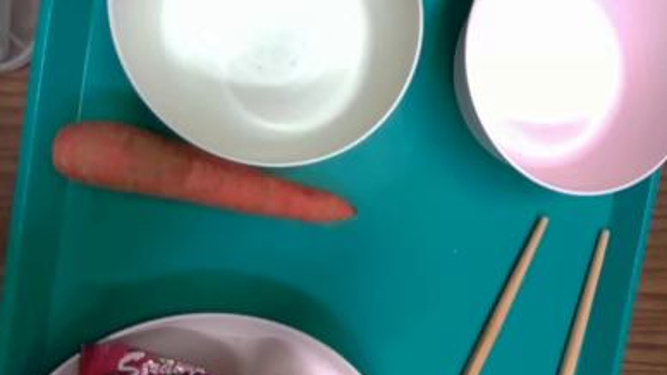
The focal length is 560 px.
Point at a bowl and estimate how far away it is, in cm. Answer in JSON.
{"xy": [265, 6], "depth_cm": 24.8}
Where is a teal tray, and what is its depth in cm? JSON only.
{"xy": [382, 281], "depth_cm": 28.2}
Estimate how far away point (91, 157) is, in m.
0.222
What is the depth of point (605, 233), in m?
0.307
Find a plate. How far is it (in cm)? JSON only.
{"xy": [253, 350], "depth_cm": 25.8}
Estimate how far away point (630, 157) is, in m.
0.270
